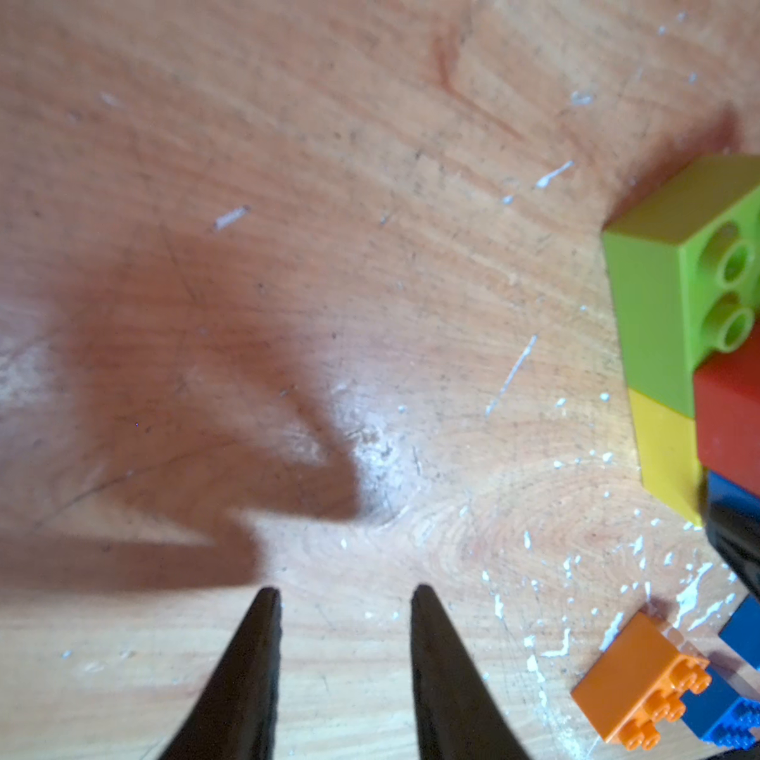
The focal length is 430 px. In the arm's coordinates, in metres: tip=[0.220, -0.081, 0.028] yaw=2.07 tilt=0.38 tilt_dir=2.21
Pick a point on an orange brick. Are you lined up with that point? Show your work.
Orange brick: at (627, 695)
Spot straight below the gripper: (322, 558)
Error right in the image ~ 0.124 m
Error up in the image ~ -0.102 m
Image right, in the arm's axes = (cos(yaw), sin(yaw)) = (cos(2.07), sin(2.07)) = (-0.479, 0.878)
Image up, in the arm's axes = (-sin(yaw), cos(yaw)) = (-0.878, -0.479)
Move = error right * image right + error up * image up = 0.124 * (-0.479, 0.878) + (-0.102) * (-0.878, -0.479) = (0.030, 0.158) m
Goal = tip + move = (0.220, -0.081) + (0.030, 0.158) = (0.250, 0.077) m
Length of the move = sqrt(0.030**2 + 0.158**2) = 0.161 m
Lined up (within 0.02 m)? 0.161 >= 0.02, so no
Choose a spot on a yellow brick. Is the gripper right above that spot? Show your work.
Yellow brick: at (665, 431)
Spot straight below the gripper: (322, 558)
Error right in the image ~ 0.102 m
Error up in the image ~ 0.018 m
Image right, in the arm's axes = (cos(yaw), sin(yaw)) = (cos(2.07), sin(2.07)) = (-0.479, 0.878)
Image up, in the arm's axes = (-sin(yaw), cos(yaw)) = (-0.878, -0.479)
Move = error right * image right + error up * image up = 0.102 * (-0.479, 0.878) + 0.018 * (-0.878, -0.479) = (-0.065, 0.081) m
Goal = tip + move = (0.220, -0.081) + (-0.065, 0.081) = (0.155, 0.000) m
Length of the move = sqrt((-0.065)**2 + 0.081**2) = 0.104 m
Lined up (within 0.02 m)? 0.104 >= 0.02, so no
